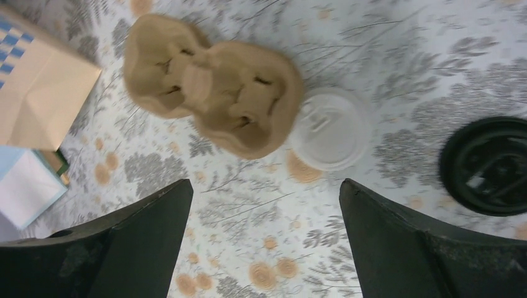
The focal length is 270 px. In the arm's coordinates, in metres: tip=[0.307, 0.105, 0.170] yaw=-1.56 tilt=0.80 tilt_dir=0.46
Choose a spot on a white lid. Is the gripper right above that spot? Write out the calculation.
White lid: pixel (330, 136)
Going straight down, the gripper lands at: (325, 146)
Gap right in the picture ~ 0.005 m
Gap up in the picture ~ 0.011 m
Picture right, in the arm's axes = (cos(yaw), sin(yaw)) = (cos(-1.56), sin(-1.56)) = (0.011, -1.000)
Picture up, in the arm's axes = (-sin(yaw), cos(yaw)) = (1.000, 0.011)
Move = gap right * picture right + gap up * picture up = 0.005 * (0.011, -1.000) + 0.011 * (1.000, 0.011) = (0.011, -0.005) m
Target = tip + move = (0.307, 0.105) + (0.011, -0.005) = (0.318, 0.100) m
Length of the move = sqrt(0.011**2 + (-0.005)**2) = 0.012 m
Lined up (within 0.02 m)? 0.012 < 0.02, so yes
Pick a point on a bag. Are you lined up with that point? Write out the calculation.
Bag: pixel (48, 77)
Going straight down, the gripper lands at: (325, 146)
Gap right in the picture ~ -0.362 m
Gap up in the picture ~ 0.085 m
Picture right, in the arm's axes = (cos(yaw), sin(yaw)) = (cos(-1.56), sin(-1.56)) = (0.011, -1.000)
Picture up, in the arm's axes = (-sin(yaw), cos(yaw)) = (1.000, 0.011)
Move = gap right * picture right + gap up * picture up = -0.362 * (0.011, -1.000) + 0.085 * (1.000, 0.011) = (0.081, 0.363) m
Target = tip + move = (0.307, 0.105) + (0.081, 0.363) = (0.388, 0.468) m
Length of the move = sqrt(0.081**2 + 0.363**2) = 0.372 m
Lined up (within 0.02 m)? 0.372 >= 0.02, so no
